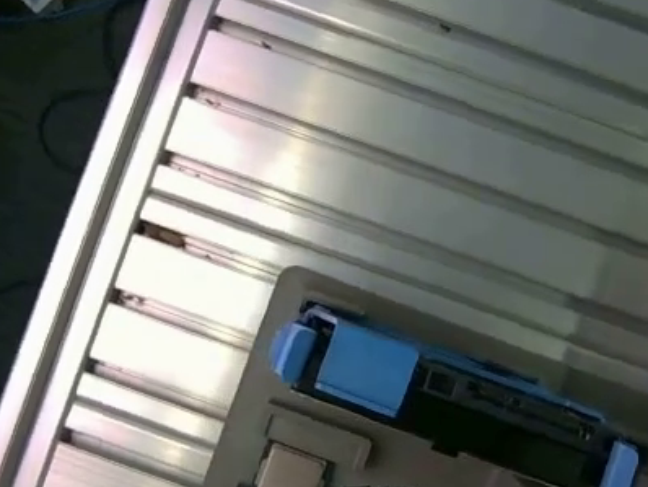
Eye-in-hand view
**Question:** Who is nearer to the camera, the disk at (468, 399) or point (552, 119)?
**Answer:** the disk at (468, 399)

